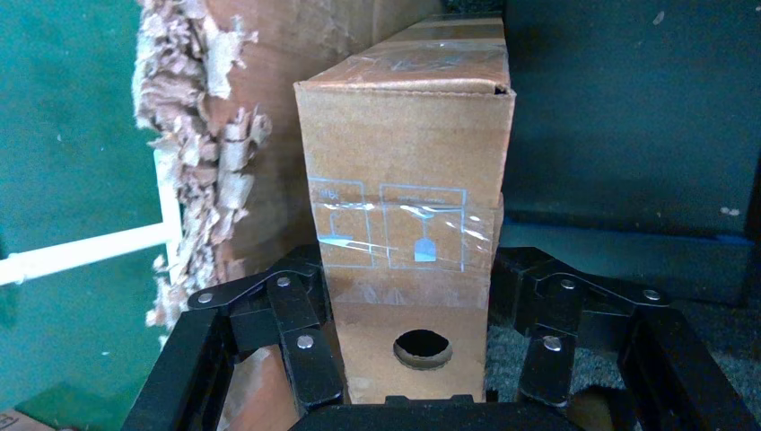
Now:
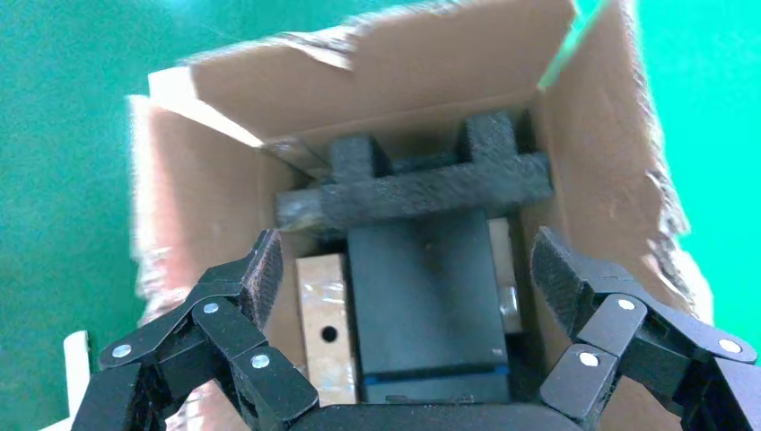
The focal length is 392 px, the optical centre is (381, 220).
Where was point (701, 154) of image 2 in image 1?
out of view
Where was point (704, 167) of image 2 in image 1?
out of view
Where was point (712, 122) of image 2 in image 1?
out of view
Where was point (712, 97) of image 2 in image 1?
out of view
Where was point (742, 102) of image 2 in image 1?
out of view
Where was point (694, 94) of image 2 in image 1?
out of view
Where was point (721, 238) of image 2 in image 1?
out of view
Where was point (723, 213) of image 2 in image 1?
out of view
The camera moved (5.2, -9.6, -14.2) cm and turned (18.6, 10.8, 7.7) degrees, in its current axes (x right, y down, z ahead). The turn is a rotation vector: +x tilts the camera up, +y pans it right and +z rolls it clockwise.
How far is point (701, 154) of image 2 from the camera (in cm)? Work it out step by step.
Match in image 1: out of view, so can't triangulate
Depth by eye ≈ 34.6 cm
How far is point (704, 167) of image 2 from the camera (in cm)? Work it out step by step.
Match in image 1: out of view, so can't triangulate
Depth by eye ≈ 34.5 cm
